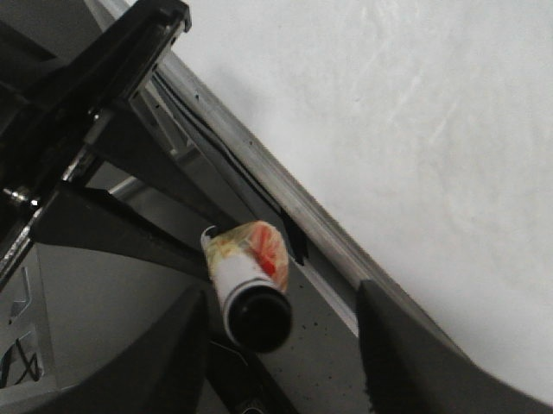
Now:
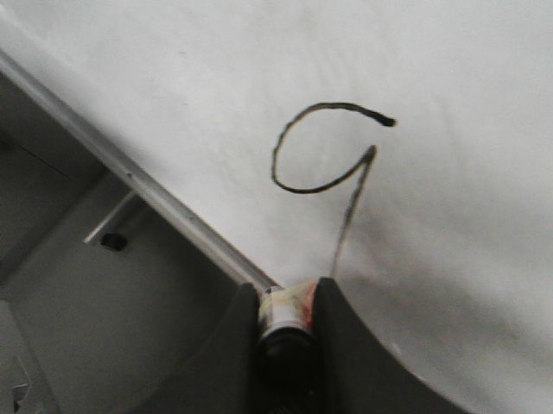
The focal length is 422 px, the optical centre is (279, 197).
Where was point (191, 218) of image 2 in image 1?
[252, 142]
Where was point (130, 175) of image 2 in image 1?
[197, 96]
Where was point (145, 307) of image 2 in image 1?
[140, 283]
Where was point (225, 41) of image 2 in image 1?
out of view
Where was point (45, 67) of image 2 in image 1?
out of view
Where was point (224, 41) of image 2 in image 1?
out of view
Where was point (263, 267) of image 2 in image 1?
[318, 195]
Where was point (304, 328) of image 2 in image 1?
on the gripper
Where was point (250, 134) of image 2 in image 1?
[340, 53]
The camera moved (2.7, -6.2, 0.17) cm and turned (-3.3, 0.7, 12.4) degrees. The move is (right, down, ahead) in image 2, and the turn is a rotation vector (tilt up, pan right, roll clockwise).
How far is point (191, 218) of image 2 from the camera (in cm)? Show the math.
Match in image 1: (252, 142)
Lens distortion: small
Corrected for the turn = (252, 142) rotated by (3.3, -0.7, -12.4) degrees = (233, 125)
Shift in y = 125 - 218 = -93 px
Pixels from centre = 125 - 197 = -72 px
Depth = (focal length * move down - pixels from centre * move ahead) / shift = (422 * (-6.2) - (-72) * 0.17) / (-93) = (-2616.4 - (-12.24)) / (-93) = -2604.16 / (-93) = 28.0 cm
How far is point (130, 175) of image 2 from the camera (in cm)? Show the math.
Match in image 1: (197, 96)
Lens distortion: small
Corrected for the turn = (197, 96) rotated by (3.3, -0.7, -12.4) degrees = (168, 91)
Shift in y = 91 - 175 = -84 px
Pixels from centre = 91 - 197 = -106 px
Depth = (focal length * move down - pixels from centre * move ahead) / shift = (422 * (-6.2) - (-106) * 0.17) / (-84) = (-2616.4 - (-18.02)) / (-84) = -2598.38 / (-84) = 30.9 cm
